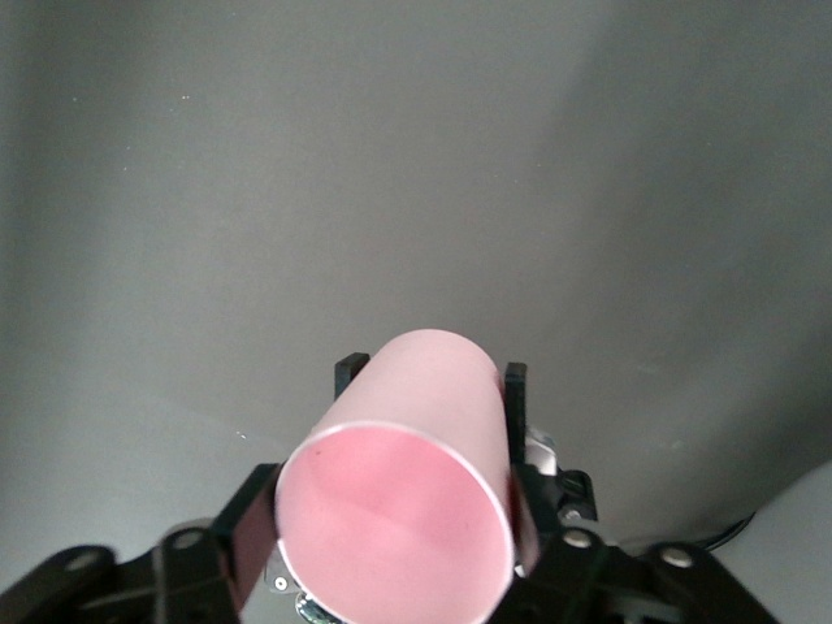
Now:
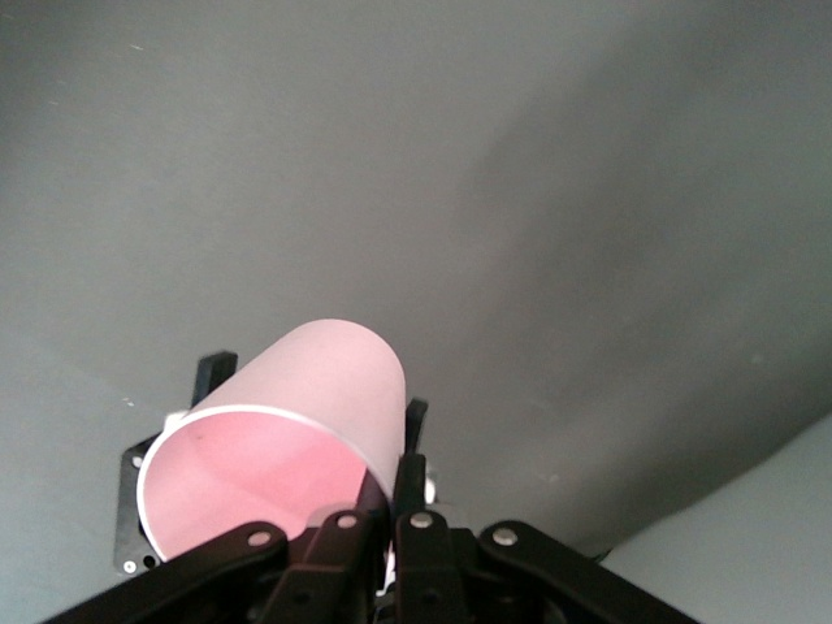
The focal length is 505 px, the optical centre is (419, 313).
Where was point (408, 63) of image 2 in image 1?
[443, 43]
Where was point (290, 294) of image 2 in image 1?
[370, 303]
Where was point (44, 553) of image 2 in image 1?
hidden
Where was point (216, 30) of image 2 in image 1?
[252, 61]
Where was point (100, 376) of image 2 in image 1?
[211, 414]
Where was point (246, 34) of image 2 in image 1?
[281, 57]
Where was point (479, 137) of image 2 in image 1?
[530, 101]
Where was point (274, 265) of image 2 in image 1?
[350, 278]
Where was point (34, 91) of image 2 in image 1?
[107, 162]
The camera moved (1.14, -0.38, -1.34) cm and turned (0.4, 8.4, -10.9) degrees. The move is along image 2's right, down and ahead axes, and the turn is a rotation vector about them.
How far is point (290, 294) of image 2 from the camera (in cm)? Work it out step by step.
In image 1: (370, 303)
Lens distortion: small
Without the rotation = (370, 303) rotated by (-0.4, -8.4, 10.9) degrees = (297, 290)
Disparity in x = 297 - 290 = 7 px, too small to triangulate
Depth ≈ 58.3 cm
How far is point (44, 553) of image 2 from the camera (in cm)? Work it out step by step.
In image 1: hidden, so can't triangulate
Depth ≈ 79.3 cm
